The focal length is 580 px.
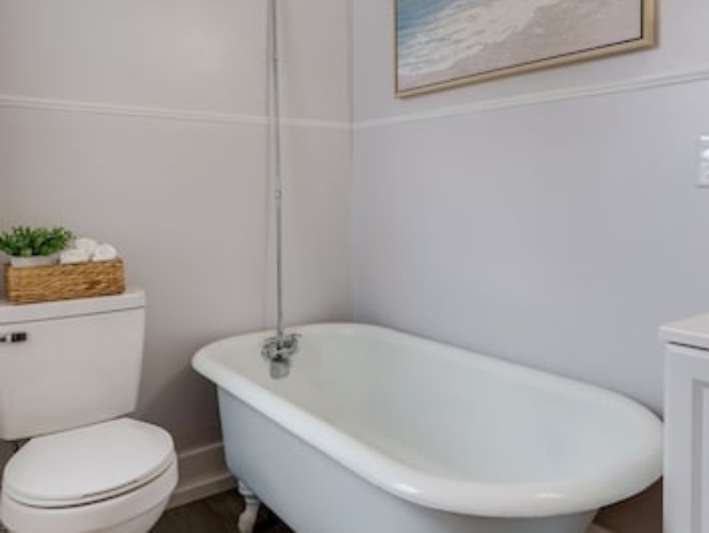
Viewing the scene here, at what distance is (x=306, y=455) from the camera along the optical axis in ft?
5.13

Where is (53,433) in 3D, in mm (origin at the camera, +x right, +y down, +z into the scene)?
(-840, 458, 1773)

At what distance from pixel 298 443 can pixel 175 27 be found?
1.52 m

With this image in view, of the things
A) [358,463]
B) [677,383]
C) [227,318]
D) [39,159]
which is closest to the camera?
[677,383]

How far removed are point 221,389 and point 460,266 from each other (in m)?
0.91

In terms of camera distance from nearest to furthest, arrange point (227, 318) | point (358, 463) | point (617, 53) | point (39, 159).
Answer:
point (358, 463) < point (617, 53) < point (39, 159) < point (227, 318)

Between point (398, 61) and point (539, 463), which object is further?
point (398, 61)

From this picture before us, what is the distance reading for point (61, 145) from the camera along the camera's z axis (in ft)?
6.47

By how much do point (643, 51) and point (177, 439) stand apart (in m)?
2.05

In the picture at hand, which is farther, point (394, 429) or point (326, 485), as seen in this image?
point (394, 429)

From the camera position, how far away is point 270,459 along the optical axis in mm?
1767

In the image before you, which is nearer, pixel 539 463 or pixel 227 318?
pixel 539 463

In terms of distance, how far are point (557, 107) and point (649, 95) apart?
0.29m

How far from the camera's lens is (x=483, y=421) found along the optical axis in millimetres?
1818

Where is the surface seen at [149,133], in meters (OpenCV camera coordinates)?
(-0.73, -0.48, 2.11)

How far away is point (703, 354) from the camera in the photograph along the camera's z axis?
988mm

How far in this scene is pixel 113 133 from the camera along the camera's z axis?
80.7 inches

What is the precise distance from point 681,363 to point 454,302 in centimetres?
111

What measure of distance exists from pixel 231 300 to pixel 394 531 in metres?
1.30

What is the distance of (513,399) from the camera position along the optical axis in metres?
1.72

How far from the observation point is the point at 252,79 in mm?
2286

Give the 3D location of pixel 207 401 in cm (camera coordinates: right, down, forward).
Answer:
(-55, 51, 236)

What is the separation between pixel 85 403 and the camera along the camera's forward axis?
182 cm
